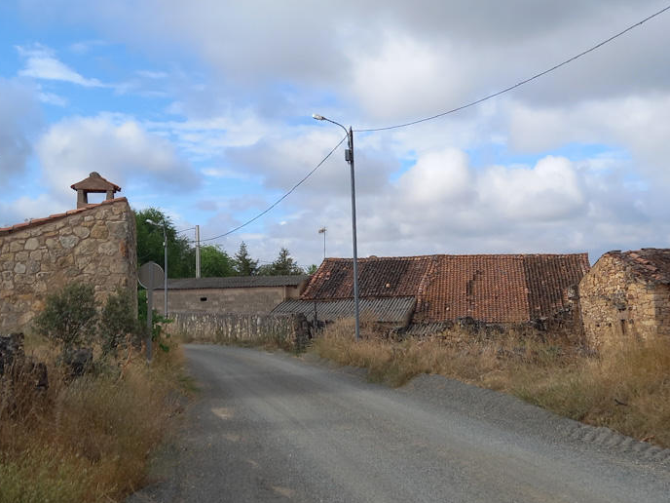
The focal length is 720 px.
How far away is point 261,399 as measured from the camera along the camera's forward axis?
44.8ft

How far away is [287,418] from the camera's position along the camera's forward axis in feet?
36.6

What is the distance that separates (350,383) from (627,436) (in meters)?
8.16

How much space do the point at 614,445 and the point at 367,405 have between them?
193 inches

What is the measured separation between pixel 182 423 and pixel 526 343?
944 centimetres

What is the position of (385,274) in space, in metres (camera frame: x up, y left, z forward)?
(-1.36, -2.97, 42.73)

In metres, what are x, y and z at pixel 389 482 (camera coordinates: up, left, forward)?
(-2.22, -0.52, 6.97)

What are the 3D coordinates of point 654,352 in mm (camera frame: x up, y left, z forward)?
(-1462, -4635, 10411)

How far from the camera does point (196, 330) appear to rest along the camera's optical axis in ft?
138

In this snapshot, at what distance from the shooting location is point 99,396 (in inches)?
302

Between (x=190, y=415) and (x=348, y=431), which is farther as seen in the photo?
(x=190, y=415)

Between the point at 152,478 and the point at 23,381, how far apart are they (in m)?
1.50

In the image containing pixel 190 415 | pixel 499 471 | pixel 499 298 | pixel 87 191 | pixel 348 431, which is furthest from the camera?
pixel 499 298

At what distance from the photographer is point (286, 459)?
26.6 feet

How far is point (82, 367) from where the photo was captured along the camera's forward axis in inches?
347

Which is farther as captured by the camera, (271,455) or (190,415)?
(190,415)

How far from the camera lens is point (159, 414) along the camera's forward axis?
29.9 ft

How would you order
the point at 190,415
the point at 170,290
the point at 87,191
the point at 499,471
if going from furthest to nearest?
the point at 170,290 → the point at 87,191 → the point at 190,415 → the point at 499,471

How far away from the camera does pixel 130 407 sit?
8131 mm

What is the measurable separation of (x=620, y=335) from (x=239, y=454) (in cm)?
1512

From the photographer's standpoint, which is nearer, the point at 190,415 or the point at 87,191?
the point at 190,415

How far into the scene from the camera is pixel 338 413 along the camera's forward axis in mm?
11480

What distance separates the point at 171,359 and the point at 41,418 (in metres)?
12.2
